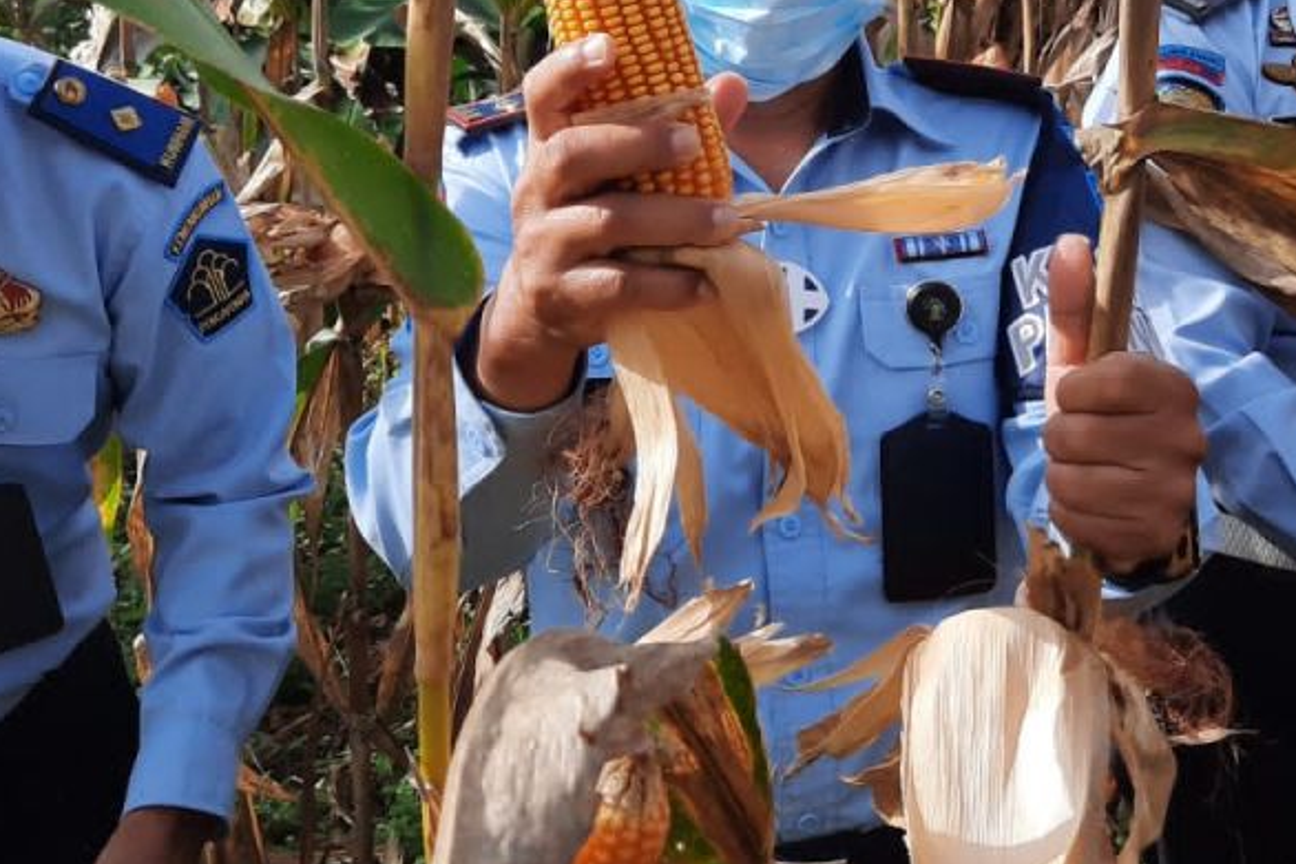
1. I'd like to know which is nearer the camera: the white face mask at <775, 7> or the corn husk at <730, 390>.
The corn husk.
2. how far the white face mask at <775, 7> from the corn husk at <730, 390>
42 centimeters.
